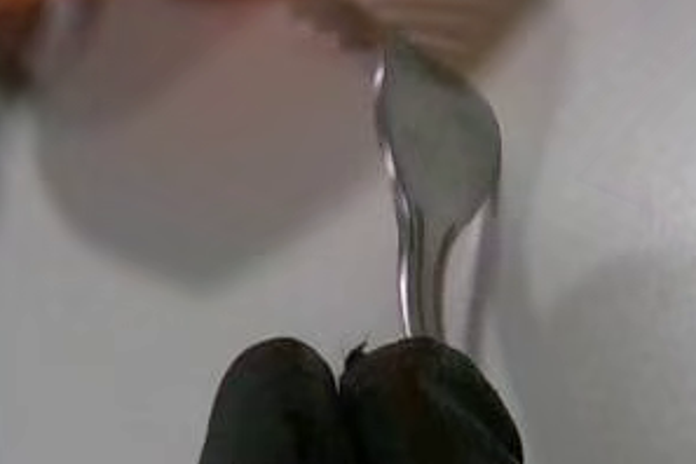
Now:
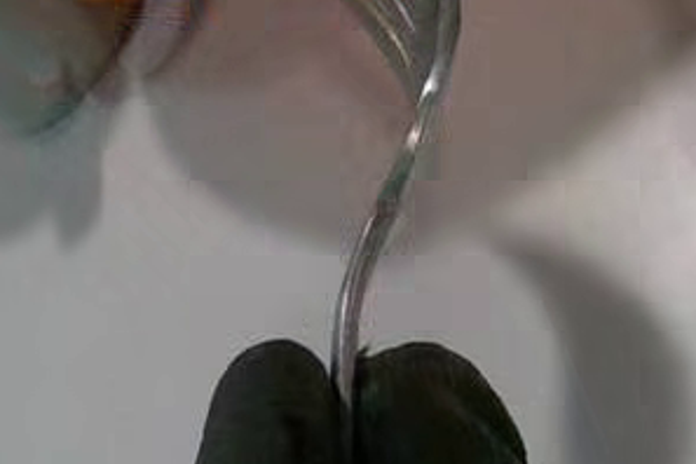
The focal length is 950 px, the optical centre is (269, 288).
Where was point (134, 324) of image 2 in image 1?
[5, 301]
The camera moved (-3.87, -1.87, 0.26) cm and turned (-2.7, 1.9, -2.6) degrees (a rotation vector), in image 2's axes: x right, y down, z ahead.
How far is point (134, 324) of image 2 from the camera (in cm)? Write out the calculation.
Same point in image 1: (5, 301)
Lens distortion: small
Corrected for the turn = (5, 301) rotated by (2.7, -1.9, 2.6) degrees = (-29, 243)
Shift in x = -29 - 134 = -163 px
Pixels from centre = -29 - 269 = -298 px
Depth = (focal length * move right - pixels from centre * move ahead) / shift = (950 * (-3.87) - (-298) * 0.26) / (-163) = (-3676.5 - (-77.48)) / (-163) = -3599.02 / (-163) = 22.1 cm
